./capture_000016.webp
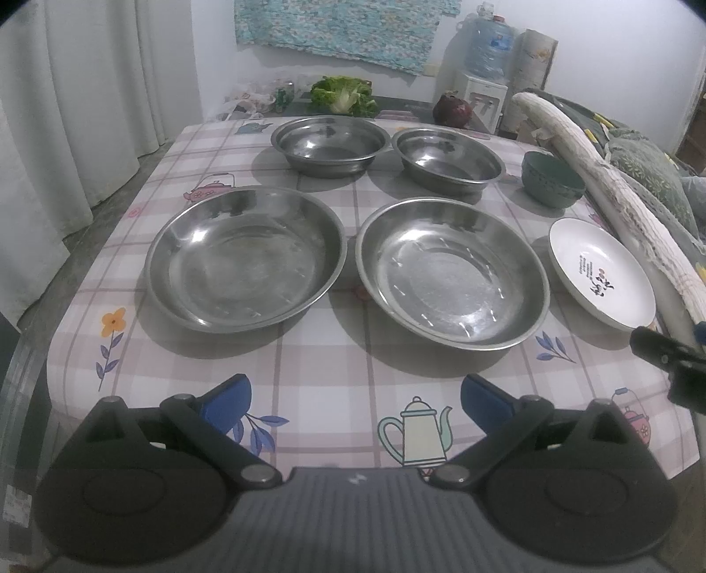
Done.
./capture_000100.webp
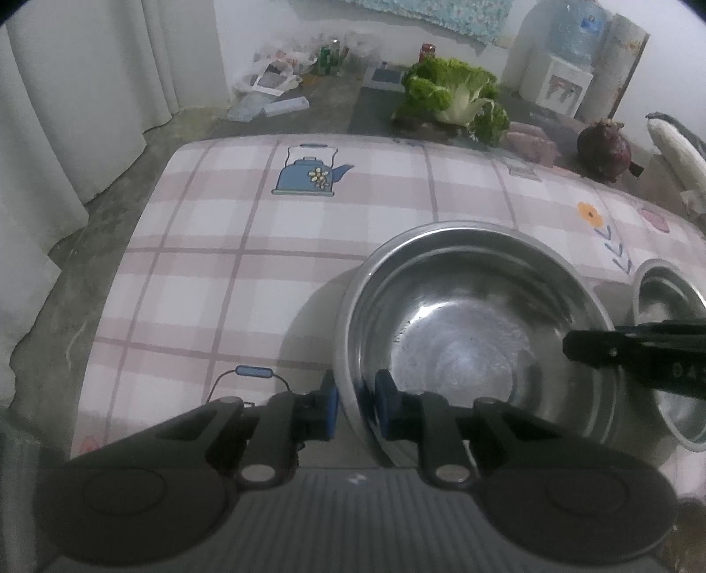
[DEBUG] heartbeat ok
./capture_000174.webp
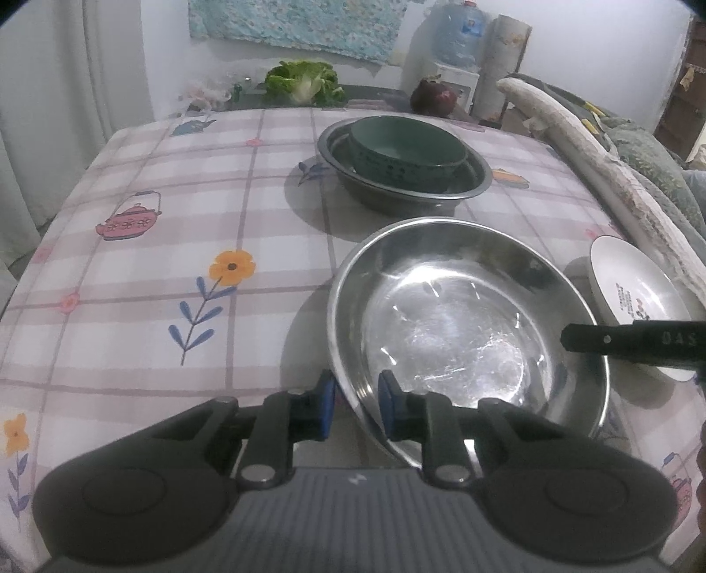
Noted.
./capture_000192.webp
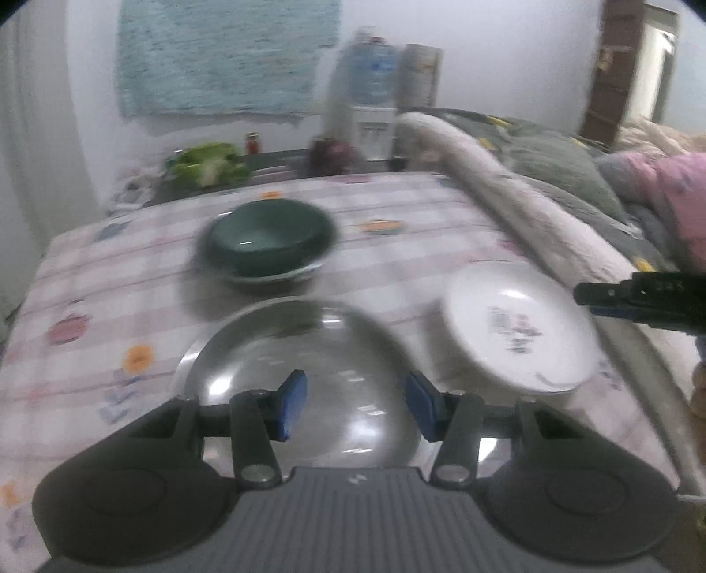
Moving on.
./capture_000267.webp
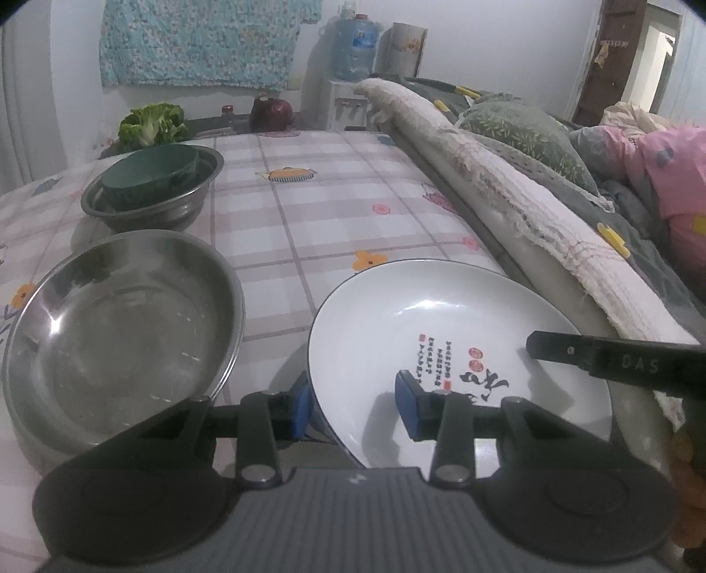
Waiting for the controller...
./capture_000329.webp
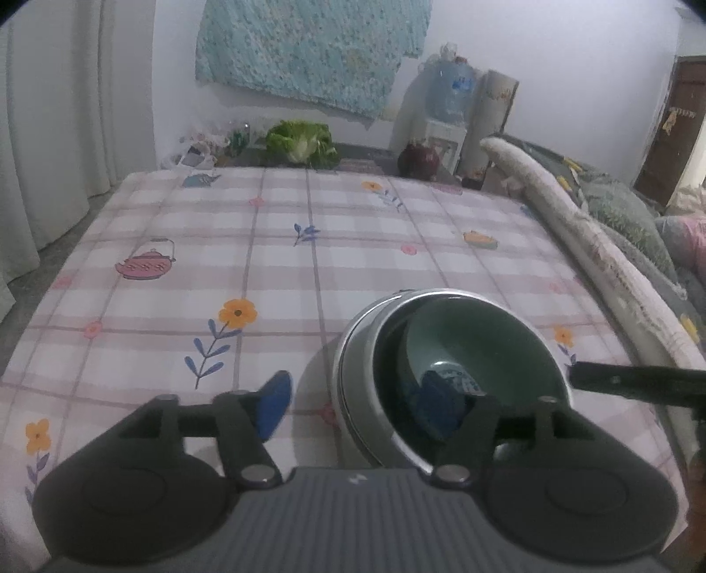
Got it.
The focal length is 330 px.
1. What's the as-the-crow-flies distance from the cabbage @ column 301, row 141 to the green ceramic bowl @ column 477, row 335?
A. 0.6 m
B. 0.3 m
A
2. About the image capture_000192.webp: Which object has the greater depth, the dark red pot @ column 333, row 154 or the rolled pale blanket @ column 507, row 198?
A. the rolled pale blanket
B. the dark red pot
B
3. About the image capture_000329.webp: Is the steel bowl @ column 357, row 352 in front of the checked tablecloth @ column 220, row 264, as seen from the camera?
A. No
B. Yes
B
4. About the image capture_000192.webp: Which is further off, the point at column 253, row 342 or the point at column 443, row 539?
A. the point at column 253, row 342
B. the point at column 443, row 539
A
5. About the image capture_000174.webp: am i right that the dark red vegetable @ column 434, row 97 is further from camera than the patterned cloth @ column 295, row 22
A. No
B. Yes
A
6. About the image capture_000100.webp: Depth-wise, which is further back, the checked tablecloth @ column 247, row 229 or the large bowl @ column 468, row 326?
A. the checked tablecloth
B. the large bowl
A
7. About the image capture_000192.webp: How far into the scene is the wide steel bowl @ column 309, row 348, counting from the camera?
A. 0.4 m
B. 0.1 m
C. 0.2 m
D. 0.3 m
D
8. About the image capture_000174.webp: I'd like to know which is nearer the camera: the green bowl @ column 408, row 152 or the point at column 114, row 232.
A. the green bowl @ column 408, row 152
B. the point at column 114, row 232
B
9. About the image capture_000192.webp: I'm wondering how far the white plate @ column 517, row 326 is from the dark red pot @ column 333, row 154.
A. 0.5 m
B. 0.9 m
A
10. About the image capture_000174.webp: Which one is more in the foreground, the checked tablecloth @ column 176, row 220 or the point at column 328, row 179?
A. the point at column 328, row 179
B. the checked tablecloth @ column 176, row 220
B
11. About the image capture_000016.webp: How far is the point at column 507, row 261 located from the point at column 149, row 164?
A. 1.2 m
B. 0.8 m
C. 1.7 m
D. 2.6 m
C
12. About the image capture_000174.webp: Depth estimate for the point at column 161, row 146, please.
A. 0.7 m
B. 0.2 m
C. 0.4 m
C
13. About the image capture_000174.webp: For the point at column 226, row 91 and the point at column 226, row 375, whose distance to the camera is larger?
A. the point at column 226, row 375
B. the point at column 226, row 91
B
